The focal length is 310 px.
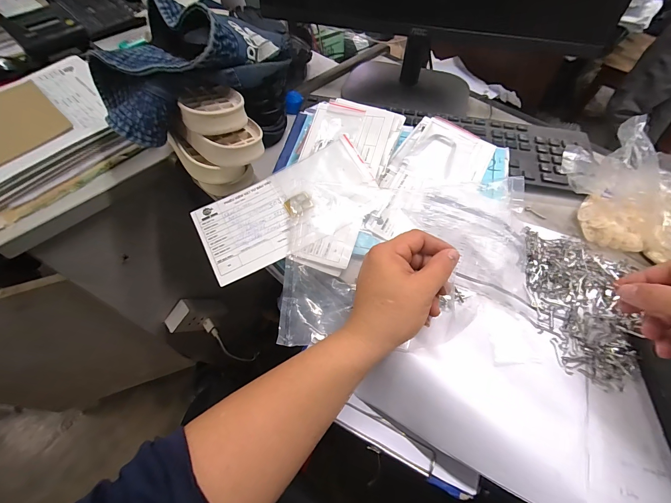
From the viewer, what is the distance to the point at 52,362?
2.345ft

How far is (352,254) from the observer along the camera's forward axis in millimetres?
347

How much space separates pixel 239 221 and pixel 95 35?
585 millimetres

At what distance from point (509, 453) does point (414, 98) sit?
19.25 inches

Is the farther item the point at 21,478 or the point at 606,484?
the point at 21,478

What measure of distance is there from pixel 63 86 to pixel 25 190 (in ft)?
0.634

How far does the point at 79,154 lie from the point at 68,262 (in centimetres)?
15.7

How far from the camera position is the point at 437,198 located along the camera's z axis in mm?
376

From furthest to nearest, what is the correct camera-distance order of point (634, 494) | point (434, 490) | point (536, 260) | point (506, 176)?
1. point (434, 490)
2. point (506, 176)
3. point (536, 260)
4. point (634, 494)

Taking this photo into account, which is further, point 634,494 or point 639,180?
point 639,180

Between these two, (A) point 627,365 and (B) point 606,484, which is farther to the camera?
(A) point 627,365

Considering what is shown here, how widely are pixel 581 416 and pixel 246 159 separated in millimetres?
430

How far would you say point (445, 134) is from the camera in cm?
41.9

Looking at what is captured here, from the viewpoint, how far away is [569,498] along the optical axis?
243 millimetres

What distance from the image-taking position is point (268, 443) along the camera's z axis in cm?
22.5

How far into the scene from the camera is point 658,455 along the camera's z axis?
25.9 centimetres

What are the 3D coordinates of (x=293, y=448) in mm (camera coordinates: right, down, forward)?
(-32, 149, 232)

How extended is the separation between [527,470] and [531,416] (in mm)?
42

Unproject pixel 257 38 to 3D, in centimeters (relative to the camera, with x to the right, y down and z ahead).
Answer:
(-9.7, -26.4, 38.1)

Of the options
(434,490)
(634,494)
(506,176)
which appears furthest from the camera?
(434,490)

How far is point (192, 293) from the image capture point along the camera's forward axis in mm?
673

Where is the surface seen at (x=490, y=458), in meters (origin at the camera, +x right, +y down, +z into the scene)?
(0.134, 0.179, 0.266)

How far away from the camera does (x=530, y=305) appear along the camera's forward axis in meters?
0.326
